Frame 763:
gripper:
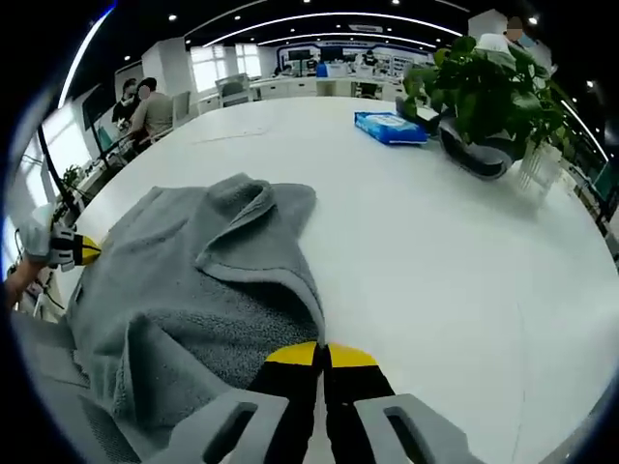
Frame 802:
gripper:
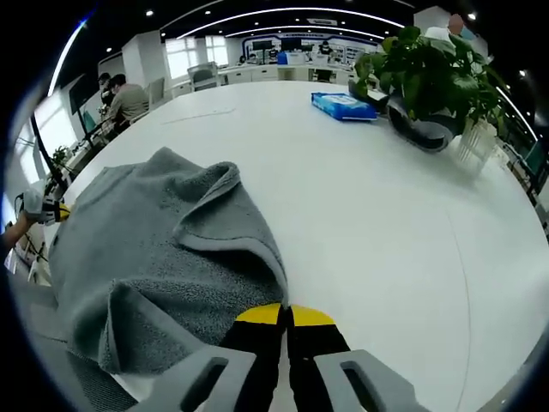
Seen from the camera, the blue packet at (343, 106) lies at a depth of 33.0 centimeters.
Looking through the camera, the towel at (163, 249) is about 13.9 centimeters away.
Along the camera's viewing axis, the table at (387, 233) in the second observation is 16.0 centimeters out.
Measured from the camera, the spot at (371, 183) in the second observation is 20.8 centimeters away.
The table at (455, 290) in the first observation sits 15.1 centimeters from the camera.
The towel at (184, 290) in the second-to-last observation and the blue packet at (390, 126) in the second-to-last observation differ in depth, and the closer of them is the towel.
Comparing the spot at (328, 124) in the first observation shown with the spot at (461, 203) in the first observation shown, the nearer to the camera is the spot at (461, 203) in the first observation shown.
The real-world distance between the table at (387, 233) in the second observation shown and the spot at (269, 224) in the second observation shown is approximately 11.9 centimeters.
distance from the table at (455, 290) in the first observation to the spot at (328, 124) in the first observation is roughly 47.3 centimeters
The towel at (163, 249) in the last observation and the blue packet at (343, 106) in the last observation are 41.8 centimeters apart.
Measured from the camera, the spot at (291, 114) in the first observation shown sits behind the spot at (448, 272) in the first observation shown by 39.7 centimeters.
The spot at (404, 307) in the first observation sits 14.8 centimeters from the camera.
